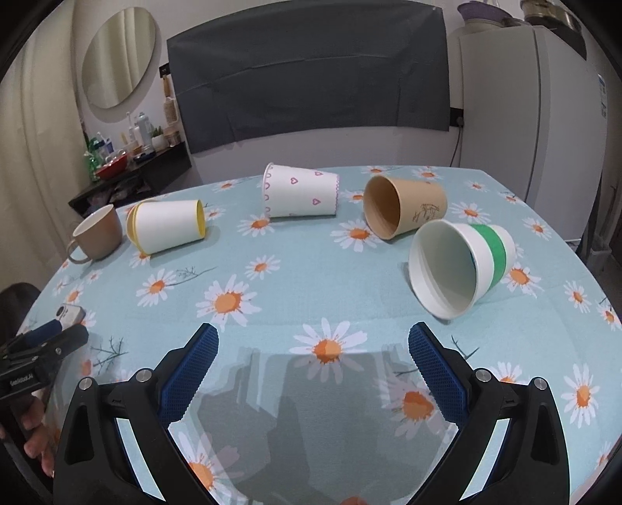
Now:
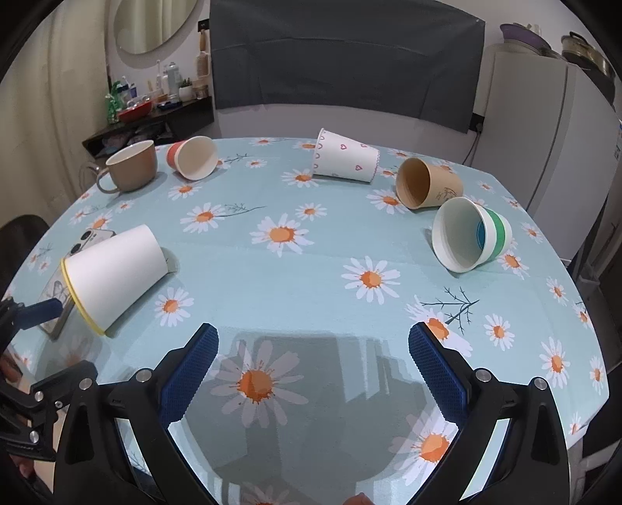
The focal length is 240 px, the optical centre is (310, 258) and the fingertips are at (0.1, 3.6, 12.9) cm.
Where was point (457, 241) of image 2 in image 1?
[444, 273]
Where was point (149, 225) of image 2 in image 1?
[110, 299]
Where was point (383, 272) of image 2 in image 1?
[343, 338]
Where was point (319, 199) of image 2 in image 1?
[274, 248]
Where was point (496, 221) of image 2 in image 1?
[489, 238]
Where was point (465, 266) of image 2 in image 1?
[459, 308]
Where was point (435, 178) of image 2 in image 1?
[406, 197]
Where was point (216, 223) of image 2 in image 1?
[165, 294]
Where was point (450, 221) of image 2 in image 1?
[431, 251]
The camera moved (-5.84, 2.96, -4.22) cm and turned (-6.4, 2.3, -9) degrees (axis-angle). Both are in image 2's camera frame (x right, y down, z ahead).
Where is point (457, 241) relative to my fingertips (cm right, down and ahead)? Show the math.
In image 1: (444, 273)
Lens distortion: too large to triangulate
Depth: about 24.5 cm
Right of the camera: about 17.5 cm
Down from the camera: about -2.1 cm
From the fingertips = (right, down, depth) - fingertips = (17.5, -2.1, 24.5) - (0.1, 3.6, 12.9) = (17.4, -5.7, 11.6) cm
If I closed now, would that point be between the fingertips? no
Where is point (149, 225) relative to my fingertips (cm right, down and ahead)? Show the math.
In image 1: (110, 299)
Lens distortion: too large to triangulate
Depth: about 26.0 cm
Right of the camera: about -21.0 cm
Down from the camera: about -4.4 cm
From the fingertips = (right, down, depth) - fingertips = (-21.0, -4.4, 26.0) - (0.1, 3.6, 12.9) = (-21.1, -8.0, 13.1) cm
If I closed now, would that point be between the fingertips? no
